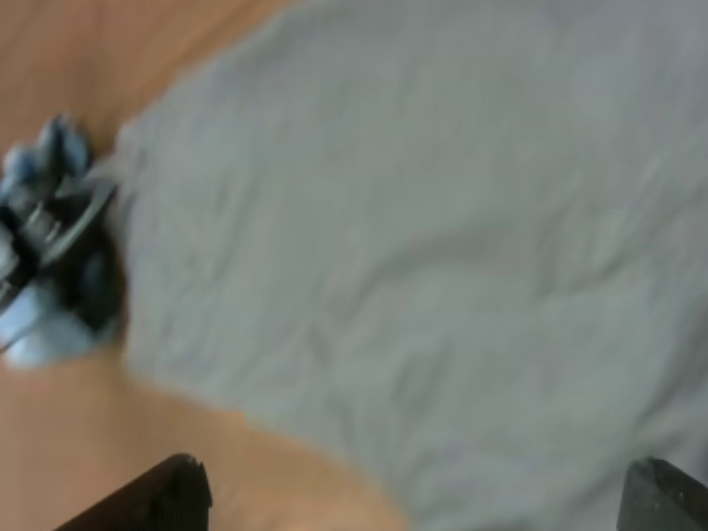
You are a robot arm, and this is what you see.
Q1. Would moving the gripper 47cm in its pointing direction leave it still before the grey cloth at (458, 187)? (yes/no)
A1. No

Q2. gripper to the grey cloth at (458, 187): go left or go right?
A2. right

